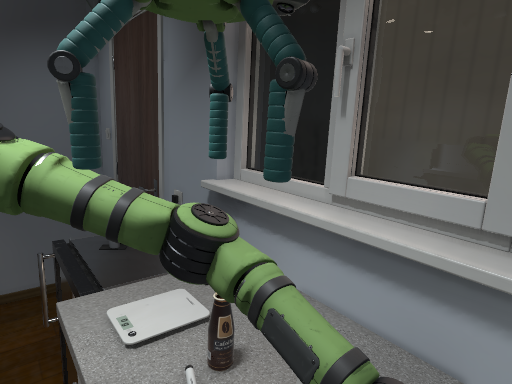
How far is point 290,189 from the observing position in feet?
3.81

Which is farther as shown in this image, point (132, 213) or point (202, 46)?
point (202, 46)

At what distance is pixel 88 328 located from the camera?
2.633 ft

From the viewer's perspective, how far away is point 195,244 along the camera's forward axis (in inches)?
15.47

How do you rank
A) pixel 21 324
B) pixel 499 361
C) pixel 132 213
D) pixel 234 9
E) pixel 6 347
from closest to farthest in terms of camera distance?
pixel 234 9
pixel 132 213
pixel 499 361
pixel 6 347
pixel 21 324

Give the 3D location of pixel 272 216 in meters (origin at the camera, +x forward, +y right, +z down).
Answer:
(1.119, 0.056, 0.083)

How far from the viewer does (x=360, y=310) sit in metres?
0.87

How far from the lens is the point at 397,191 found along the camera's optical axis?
2.725 ft

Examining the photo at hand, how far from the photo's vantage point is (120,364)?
2.265ft

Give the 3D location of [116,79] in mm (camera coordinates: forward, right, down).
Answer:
(2296, -967, -780)

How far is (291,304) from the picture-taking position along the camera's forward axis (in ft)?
1.14

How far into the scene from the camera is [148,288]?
1007mm

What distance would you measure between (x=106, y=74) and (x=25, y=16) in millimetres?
605

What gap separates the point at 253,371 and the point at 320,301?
35.6 cm

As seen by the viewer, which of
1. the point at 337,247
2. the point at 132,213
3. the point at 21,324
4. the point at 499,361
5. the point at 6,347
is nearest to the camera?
the point at 132,213

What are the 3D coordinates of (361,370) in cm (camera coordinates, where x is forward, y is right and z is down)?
(29.8, 9.5, 16.1)

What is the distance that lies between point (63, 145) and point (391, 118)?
8.396 ft

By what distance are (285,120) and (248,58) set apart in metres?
1.26

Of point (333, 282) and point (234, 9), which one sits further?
point (333, 282)

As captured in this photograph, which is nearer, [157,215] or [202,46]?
[157,215]

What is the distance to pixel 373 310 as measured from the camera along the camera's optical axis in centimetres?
84.2

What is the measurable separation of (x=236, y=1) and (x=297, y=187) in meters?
0.99

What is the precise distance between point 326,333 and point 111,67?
247.9 centimetres
